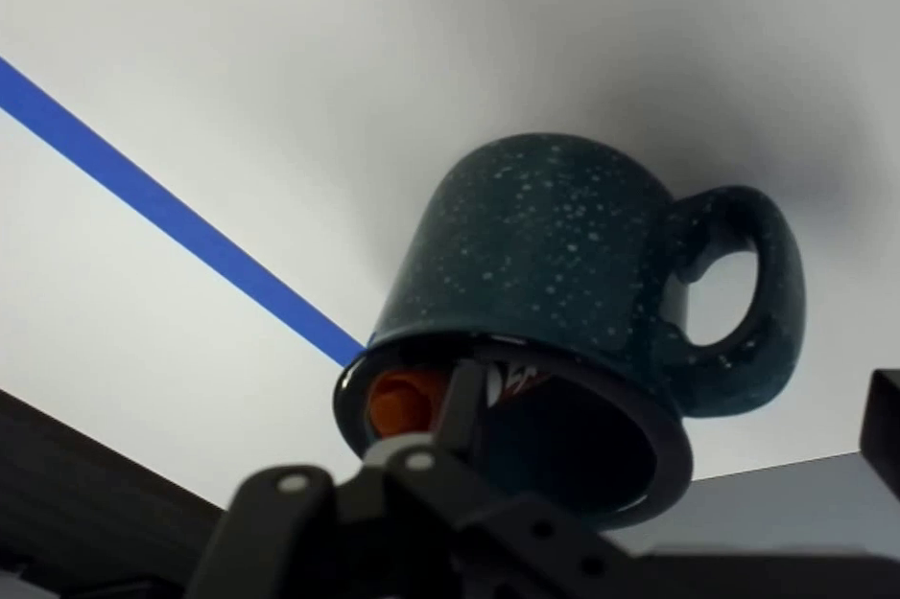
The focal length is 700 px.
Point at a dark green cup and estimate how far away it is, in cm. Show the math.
Position in the image: (558, 251)
Edge pixels: (399, 274), (780, 388)
Span in the image = √((780 − 399)² + (388 − 274)²) = 398 px
Real span ≈ 10.5 cm
Depth = focal length × real span / span in the image = 700 × 10.5 / 398 = 18.5 cm
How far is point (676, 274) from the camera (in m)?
0.208
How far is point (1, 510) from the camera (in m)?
3.017
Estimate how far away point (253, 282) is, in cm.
31.2
